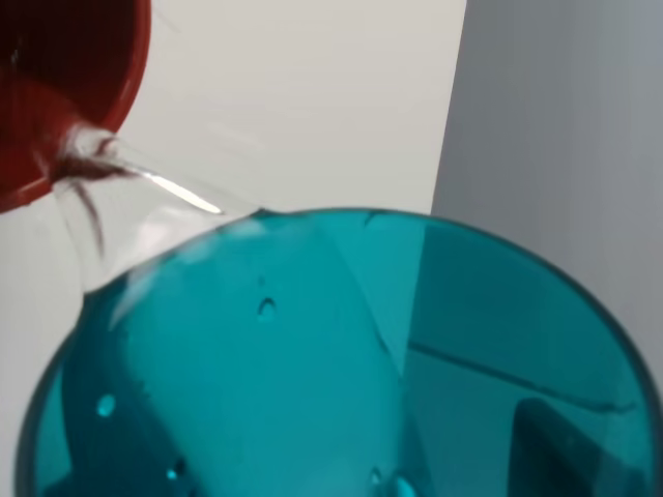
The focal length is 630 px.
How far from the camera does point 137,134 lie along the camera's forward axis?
9.00 inches

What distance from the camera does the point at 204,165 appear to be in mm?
251

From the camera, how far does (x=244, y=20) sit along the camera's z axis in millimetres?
249

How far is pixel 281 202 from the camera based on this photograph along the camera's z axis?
0.938 feet

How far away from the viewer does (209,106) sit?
0.246m

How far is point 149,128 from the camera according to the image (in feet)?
0.757

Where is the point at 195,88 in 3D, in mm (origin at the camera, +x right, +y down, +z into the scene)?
(-52, -61, 240)

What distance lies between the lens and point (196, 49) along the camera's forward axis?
0.777 ft

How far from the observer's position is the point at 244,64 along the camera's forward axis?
0.253 meters

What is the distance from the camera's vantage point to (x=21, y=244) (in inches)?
8.20
